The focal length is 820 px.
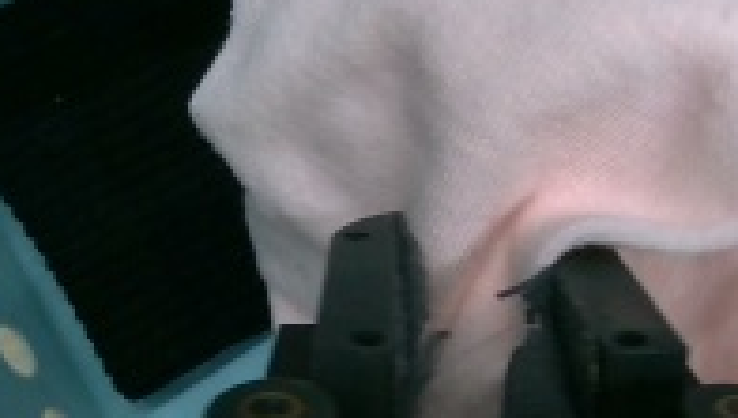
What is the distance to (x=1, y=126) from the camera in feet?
0.470

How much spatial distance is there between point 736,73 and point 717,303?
32 millimetres

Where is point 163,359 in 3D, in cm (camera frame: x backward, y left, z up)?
(-14.0, 3.5, -2.6)

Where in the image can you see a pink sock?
(649,148)

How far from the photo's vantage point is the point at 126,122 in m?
0.144

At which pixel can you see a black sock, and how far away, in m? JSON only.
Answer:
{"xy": [107, 148], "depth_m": 0.144}

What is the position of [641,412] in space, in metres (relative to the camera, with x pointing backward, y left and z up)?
(-0.073, -0.025, -0.018)

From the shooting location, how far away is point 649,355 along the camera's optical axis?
2.84 inches

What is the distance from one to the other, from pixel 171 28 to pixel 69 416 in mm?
68

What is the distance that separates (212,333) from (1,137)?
0.049 metres

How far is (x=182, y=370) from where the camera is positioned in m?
0.141

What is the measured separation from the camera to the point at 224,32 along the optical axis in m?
0.147

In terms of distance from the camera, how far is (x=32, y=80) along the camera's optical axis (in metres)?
0.144

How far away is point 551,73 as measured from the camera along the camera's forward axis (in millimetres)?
89

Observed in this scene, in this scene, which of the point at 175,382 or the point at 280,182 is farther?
the point at 175,382

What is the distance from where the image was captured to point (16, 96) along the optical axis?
0.144m
